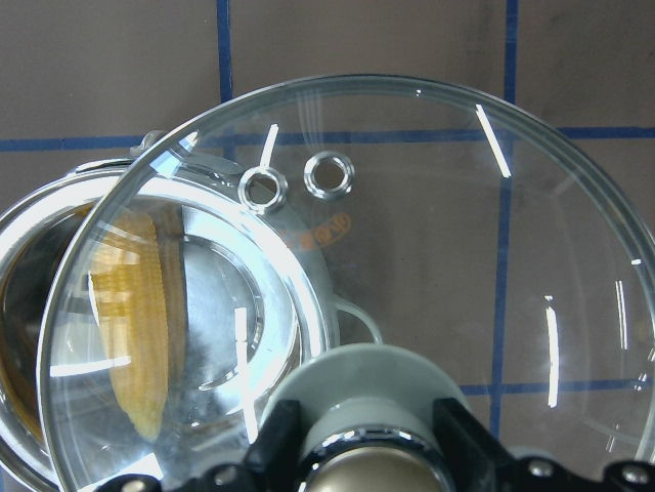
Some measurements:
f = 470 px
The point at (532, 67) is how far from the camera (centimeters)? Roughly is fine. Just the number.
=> 40
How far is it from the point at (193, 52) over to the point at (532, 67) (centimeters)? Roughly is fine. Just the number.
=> 29
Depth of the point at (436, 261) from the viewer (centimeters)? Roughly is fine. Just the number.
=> 42
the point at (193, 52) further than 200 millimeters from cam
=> Yes.
